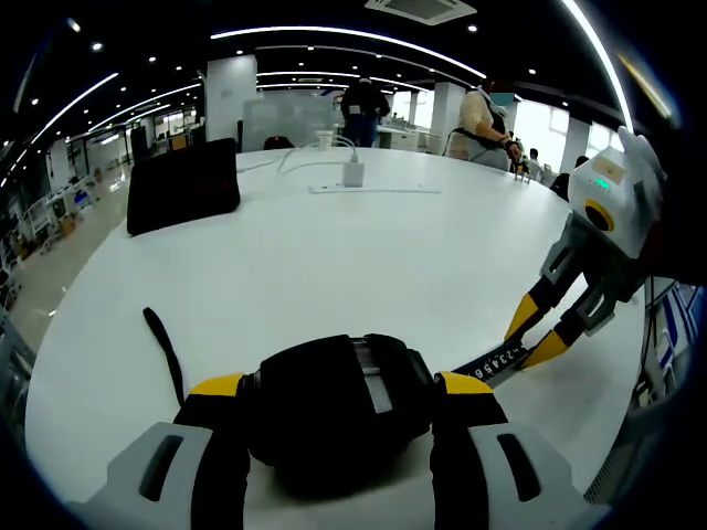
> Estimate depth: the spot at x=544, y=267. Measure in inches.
Approximately 6 inches.
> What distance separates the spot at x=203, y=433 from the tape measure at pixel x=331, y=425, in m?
I'd say 0.04 metres.
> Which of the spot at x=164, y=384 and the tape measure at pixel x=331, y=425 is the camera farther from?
The spot at x=164, y=384 is deeper.
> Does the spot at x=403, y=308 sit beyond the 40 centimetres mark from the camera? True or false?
False.
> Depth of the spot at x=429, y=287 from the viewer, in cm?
About 24 centimetres from the camera.
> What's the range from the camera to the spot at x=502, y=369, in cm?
Estimated at 14 centimetres.
